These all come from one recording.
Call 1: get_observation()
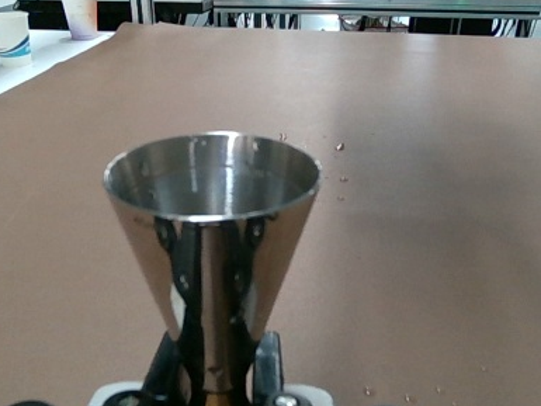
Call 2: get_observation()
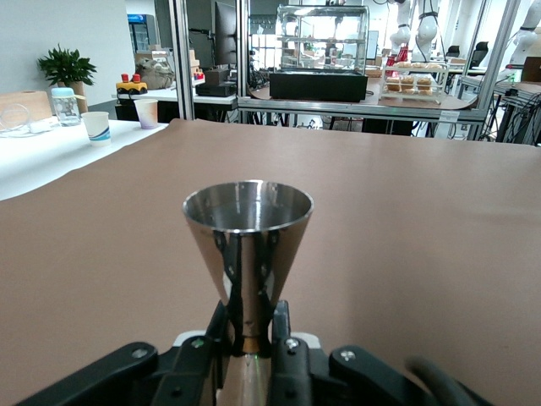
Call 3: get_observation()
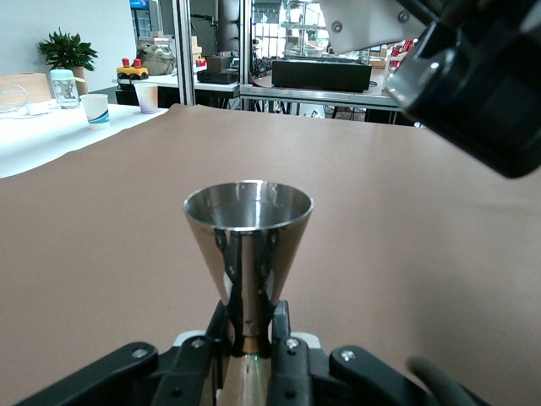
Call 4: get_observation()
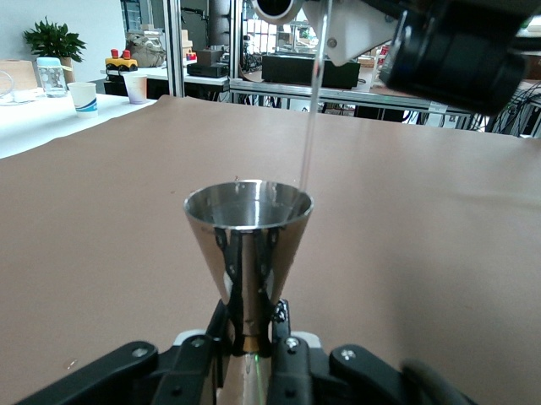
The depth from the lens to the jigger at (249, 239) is 10 centimetres.
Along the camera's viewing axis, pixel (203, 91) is 171 centimetres out.
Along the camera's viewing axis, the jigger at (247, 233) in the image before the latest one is 10 centimetres out.
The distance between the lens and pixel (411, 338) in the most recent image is 29 centimetres.
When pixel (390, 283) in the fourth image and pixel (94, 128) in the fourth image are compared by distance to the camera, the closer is pixel (390, 283) in the fourth image.
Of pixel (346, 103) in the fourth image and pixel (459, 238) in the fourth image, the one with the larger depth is pixel (346, 103) in the fourth image.
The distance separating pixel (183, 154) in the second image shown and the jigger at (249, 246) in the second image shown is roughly 77 centimetres.
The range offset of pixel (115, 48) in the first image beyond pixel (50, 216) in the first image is 55 centimetres.
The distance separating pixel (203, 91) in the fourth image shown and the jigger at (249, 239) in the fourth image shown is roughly 177 centimetres.
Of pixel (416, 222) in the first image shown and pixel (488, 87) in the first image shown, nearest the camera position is pixel (416, 222) in the first image shown.
